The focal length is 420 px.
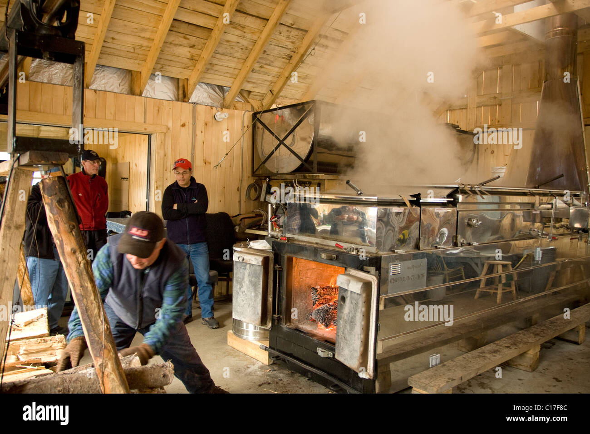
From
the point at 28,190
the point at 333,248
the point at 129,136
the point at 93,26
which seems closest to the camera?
the point at 28,190

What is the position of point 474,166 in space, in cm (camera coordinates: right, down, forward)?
(316, -89, 745)

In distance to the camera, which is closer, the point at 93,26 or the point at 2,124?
the point at 93,26

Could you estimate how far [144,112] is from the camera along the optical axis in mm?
5516

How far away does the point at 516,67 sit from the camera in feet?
22.7

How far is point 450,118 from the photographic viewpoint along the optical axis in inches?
307

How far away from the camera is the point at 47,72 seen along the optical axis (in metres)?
4.78

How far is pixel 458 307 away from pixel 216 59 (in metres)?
4.40

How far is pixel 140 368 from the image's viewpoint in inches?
87.3

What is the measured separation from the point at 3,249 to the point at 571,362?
4.78 metres

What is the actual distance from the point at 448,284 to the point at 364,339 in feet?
3.32

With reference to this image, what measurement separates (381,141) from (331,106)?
104cm

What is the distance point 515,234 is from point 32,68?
17.7ft

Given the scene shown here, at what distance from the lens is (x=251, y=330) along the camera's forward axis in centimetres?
409

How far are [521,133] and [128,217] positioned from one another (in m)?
6.29

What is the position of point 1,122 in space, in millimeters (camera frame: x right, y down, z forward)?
(-3345, -1079, 4820)

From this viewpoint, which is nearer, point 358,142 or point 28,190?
point 28,190

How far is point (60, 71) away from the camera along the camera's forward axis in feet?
16.0

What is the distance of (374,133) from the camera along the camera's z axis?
6.21m

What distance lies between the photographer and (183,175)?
15.5 feet

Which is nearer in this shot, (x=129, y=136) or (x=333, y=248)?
(x=333, y=248)

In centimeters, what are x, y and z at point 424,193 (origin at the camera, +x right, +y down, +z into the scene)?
(123, -23, 400)

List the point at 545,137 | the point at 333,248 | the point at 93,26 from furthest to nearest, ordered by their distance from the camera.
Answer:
1. the point at 545,137
2. the point at 93,26
3. the point at 333,248
